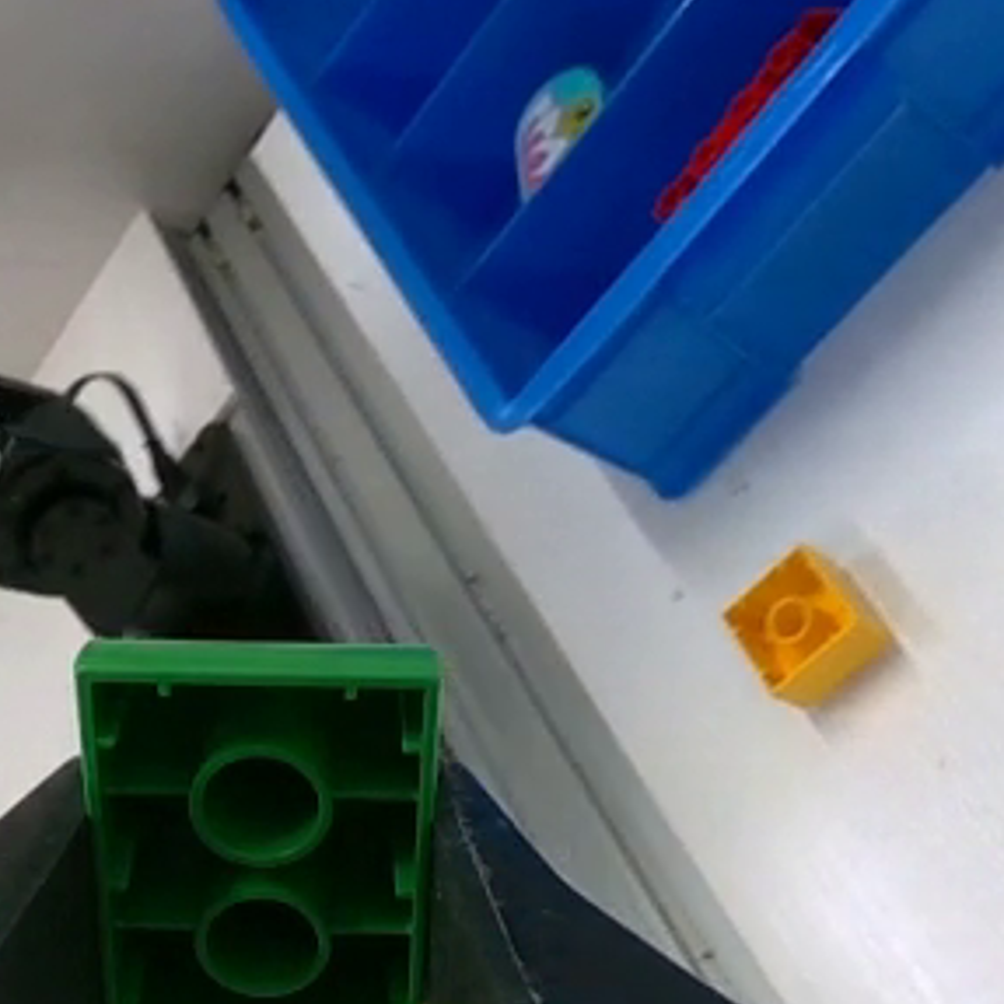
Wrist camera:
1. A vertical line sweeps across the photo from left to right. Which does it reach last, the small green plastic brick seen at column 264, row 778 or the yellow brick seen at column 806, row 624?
The yellow brick.
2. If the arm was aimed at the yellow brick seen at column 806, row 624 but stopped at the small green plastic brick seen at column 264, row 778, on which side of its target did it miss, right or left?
Left.
